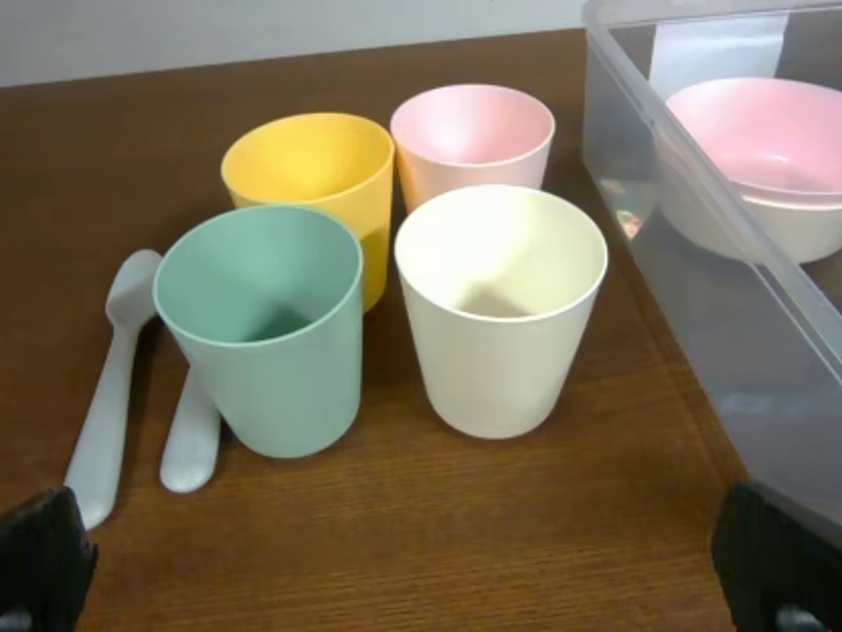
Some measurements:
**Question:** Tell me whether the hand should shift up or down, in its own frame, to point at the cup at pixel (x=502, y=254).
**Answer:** down

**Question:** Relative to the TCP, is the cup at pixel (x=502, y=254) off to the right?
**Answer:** Yep.

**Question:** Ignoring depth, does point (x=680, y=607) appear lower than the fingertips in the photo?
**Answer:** Yep.

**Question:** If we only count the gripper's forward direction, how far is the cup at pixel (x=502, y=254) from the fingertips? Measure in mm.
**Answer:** 185

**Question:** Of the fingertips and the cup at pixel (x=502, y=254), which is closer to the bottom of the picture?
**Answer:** The fingertips.

